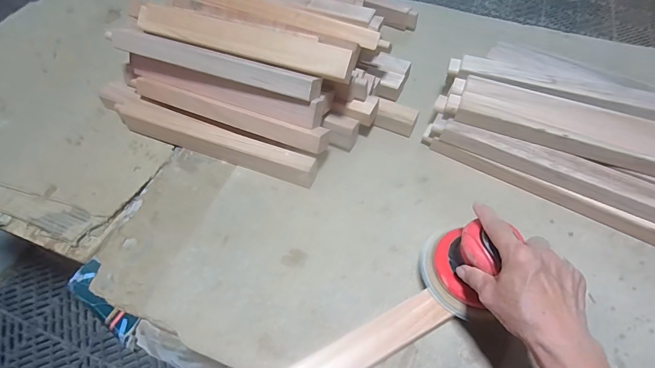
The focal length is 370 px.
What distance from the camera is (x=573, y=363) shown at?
0.274 meters

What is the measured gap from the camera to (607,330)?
0.434m

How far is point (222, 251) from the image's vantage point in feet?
1.617

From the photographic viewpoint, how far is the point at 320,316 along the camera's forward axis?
44.5 cm

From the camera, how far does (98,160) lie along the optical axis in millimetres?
590

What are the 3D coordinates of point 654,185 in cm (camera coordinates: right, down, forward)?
(42.8, 0.3, 47.9)

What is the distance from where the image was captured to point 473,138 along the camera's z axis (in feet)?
1.739

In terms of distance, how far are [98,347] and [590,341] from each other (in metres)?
1.308

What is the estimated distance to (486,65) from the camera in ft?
1.875

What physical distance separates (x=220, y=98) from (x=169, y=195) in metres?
0.164

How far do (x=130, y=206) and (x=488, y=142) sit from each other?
1.756 feet

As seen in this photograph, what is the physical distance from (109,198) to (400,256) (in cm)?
43.6

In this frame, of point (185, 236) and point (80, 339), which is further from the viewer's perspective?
point (80, 339)

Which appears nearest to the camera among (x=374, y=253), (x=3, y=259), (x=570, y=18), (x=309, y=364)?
(x=309, y=364)

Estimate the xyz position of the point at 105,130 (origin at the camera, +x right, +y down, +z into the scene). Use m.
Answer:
(-0.375, -0.091, 0.619)

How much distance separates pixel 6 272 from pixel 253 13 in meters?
1.313

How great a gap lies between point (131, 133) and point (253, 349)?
415mm

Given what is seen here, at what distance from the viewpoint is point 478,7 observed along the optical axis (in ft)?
6.965

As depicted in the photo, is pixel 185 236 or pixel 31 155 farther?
pixel 31 155

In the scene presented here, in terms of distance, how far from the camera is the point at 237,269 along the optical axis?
0.480m

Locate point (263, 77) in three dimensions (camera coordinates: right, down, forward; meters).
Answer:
(-0.090, -0.150, 0.514)

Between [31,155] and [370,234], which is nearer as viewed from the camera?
[370,234]

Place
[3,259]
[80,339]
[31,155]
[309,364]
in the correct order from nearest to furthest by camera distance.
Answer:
[309,364] < [31,155] < [80,339] < [3,259]
